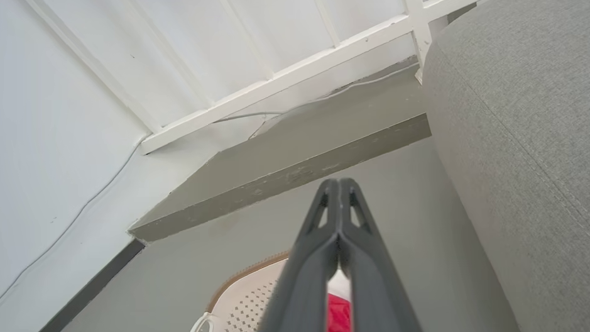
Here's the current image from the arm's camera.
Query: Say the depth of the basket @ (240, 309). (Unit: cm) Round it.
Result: 54 centimetres
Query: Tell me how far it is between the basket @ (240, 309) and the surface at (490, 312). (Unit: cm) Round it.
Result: 40 centimetres
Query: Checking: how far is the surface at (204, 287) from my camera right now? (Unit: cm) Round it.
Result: 78 centimetres
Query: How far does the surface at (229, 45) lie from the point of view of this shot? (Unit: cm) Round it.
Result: 102 centimetres
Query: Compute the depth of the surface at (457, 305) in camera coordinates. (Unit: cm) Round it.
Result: 45 centimetres
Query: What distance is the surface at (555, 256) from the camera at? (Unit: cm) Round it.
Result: 19 centimetres
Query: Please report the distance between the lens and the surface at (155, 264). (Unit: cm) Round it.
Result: 95 centimetres
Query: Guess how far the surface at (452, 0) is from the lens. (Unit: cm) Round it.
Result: 68 centimetres
